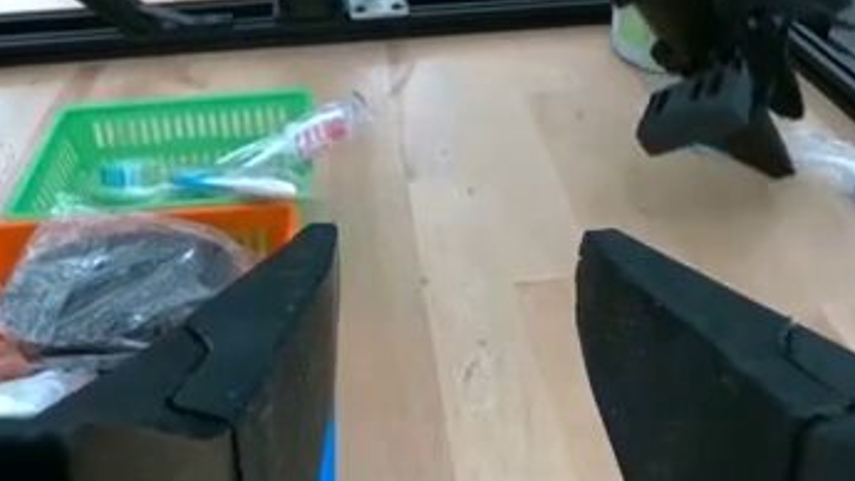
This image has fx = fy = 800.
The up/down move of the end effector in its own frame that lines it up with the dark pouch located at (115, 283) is 122 mm down.
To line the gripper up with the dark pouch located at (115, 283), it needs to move 118 mm left.
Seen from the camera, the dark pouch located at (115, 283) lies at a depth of 329 mm.
